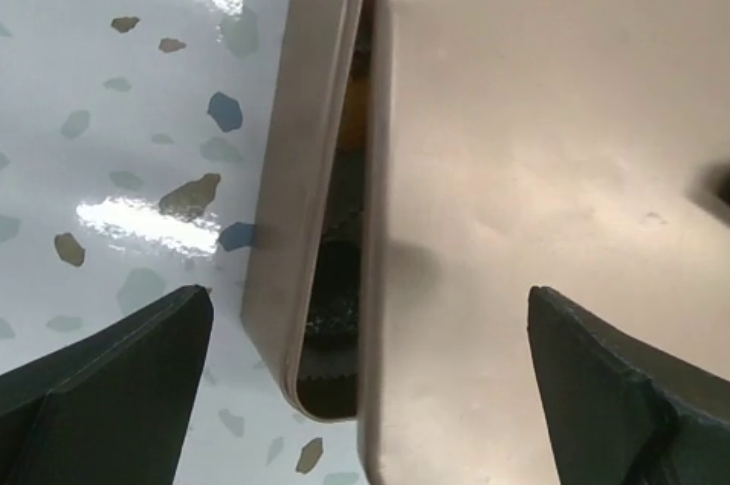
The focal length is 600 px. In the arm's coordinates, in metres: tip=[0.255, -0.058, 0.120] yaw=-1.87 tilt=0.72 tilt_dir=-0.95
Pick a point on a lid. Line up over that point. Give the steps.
Lid: pixel (574, 84)
Going straight down, the gripper lands at: (281, 222)
Gap right in the picture: about 0.078 m
Gap up in the picture: about 0.048 m
Picture right, in the arm's axes = (cos(yaw), sin(yaw)) = (cos(-1.87), sin(-1.87)) = (-0.295, -0.956)
Picture up, in the arm's axes = (-sin(yaw), cos(yaw)) = (0.956, -0.295)
Move = gap right * picture right + gap up * picture up = 0.078 * (-0.295, -0.956) + 0.048 * (0.956, -0.295) = (0.023, -0.089) m
Target = tip + move = (0.255, -0.058) + (0.023, -0.089) = (0.278, -0.147) m
Distance to move = sqrt(0.023^2 + (-0.089)^2) = 0.092 m
Lined up before the move (within 0.02 m)? 0.092 >= 0.02, so no
